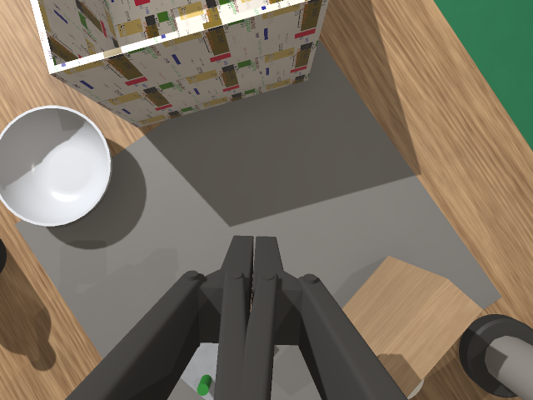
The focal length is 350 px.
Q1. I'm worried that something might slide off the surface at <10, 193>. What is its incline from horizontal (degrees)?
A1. 67 deg.

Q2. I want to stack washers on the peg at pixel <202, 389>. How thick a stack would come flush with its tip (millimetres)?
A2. 22 millimeters.

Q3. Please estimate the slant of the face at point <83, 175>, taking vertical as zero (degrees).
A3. 90 deg.

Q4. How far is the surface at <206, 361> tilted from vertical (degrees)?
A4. 90 deg.

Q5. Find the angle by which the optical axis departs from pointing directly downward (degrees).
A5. 2 deg.

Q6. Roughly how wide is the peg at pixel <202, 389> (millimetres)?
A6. 13 millimeters.

